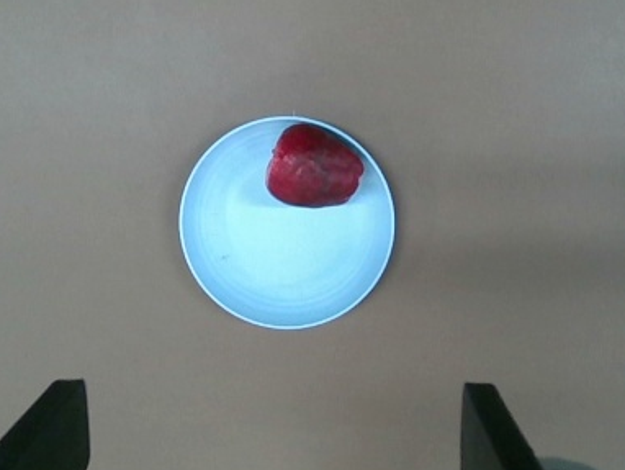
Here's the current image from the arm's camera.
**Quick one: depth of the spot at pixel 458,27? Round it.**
23 inches

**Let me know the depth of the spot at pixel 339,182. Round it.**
21 inches

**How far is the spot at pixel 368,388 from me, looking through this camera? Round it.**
25 inches

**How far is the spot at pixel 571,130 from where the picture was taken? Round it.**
23 inches

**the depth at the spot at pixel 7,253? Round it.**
24 inches

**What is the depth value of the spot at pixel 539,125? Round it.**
23 inches

